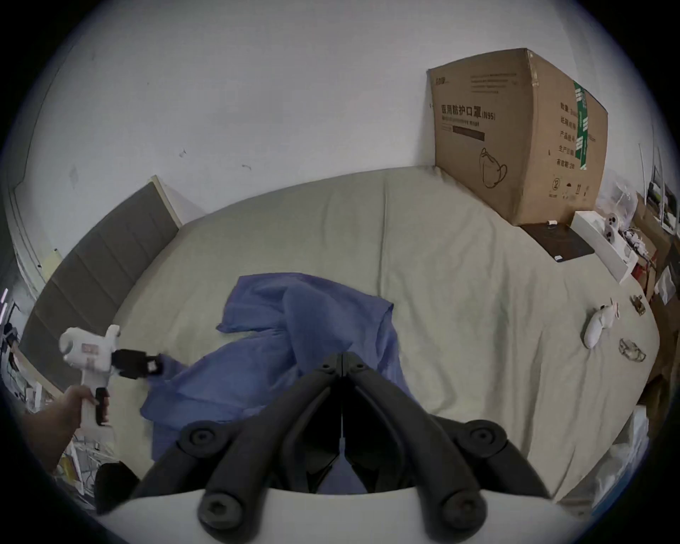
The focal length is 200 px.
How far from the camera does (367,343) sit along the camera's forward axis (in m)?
0.251

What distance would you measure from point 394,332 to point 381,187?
0.570 m

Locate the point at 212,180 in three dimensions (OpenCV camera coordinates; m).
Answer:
(-0.671, -0.483, 0.852)

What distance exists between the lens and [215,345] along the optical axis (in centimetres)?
31.3

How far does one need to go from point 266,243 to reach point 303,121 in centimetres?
61.3

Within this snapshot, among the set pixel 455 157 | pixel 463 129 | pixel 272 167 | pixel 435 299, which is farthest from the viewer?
pixel 272 167

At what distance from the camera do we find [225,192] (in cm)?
90.6

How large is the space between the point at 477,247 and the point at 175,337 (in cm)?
70.3

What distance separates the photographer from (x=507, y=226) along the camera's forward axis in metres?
0.407

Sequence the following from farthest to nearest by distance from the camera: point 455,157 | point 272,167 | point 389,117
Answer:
point 272,167 → point 389,117 → point 455,157

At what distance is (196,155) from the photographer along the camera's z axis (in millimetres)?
744

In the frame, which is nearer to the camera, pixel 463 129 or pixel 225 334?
pixel 225 334

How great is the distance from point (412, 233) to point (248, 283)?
38.7 centimetres

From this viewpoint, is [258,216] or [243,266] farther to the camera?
[258,216]

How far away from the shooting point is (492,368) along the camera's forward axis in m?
0.200

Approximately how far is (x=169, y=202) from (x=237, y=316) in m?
1.119

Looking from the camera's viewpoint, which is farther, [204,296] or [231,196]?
[231,196]

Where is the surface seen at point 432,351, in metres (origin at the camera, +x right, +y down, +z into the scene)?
(0.127, 0.109, 0.244)

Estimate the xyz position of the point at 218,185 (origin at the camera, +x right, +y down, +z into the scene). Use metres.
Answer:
(-0.643, -0.460, 0.875)

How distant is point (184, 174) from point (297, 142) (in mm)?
660

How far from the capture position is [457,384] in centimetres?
20.2

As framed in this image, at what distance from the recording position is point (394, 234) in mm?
451

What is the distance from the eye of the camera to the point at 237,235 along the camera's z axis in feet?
2.044
